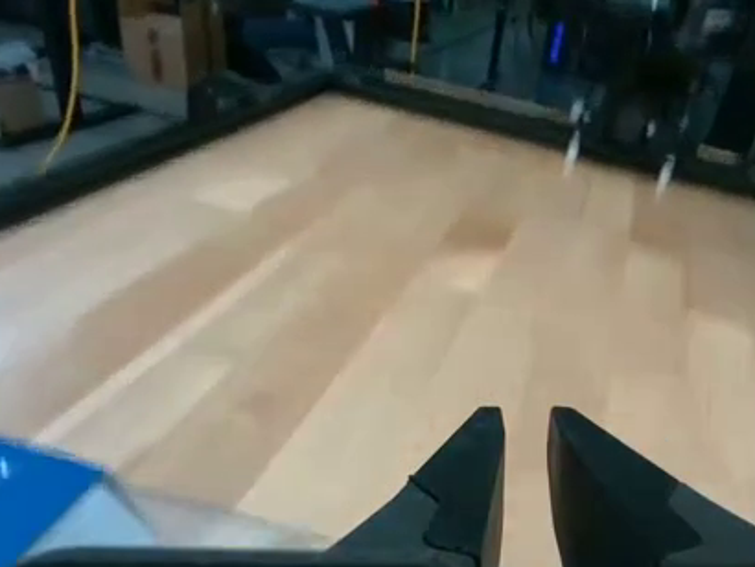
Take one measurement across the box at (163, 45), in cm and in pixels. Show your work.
Actual span: about 57.2 cm
Endpoints: (122, 45), (223, 45)
Apparent span = 223 - 122 = 101 px
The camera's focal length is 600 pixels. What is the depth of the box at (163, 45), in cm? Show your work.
Distance = focal length * actual span / apparent span = 600 * 57.2 / 101 = 339.8 cm
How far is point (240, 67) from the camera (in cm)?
347.2
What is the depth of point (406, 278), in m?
0.41
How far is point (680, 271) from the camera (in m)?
0.49
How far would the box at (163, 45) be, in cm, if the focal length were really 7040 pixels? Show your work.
Distance = focal length * actual span / apparent span = 7040 * 57.2 / 101 = 3987.0 cm
